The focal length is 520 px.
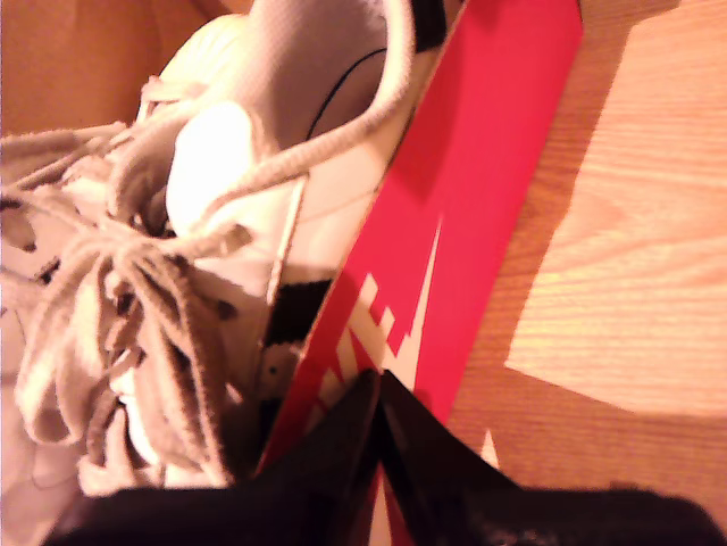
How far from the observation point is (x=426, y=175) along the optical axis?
0.408ft

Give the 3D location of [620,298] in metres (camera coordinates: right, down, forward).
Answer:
(0.081, 0.008, 0.168)

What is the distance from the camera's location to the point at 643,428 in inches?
5.93

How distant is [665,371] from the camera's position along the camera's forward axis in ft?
0.51

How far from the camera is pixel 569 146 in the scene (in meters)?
0.20

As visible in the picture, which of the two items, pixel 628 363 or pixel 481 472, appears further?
pixel 628 363

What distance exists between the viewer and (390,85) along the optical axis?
0.354 feet

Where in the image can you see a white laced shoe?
(228,171)

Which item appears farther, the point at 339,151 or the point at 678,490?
the point at 678,490

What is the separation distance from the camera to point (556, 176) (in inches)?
7.74

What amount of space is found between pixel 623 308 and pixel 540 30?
0.09 metres

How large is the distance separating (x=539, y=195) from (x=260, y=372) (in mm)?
136

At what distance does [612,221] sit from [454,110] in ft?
0.27

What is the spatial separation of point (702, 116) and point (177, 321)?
7.24 inches

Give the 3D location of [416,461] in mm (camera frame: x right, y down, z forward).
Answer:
(8, 31, 86)

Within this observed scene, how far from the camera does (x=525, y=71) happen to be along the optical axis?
0.540ft

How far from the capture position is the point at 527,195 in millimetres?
199

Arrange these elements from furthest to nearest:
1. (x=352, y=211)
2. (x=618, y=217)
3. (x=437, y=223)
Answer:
1. (x=618, y=217)
2. (x=437, y=223)
3. (x=352, y=211)
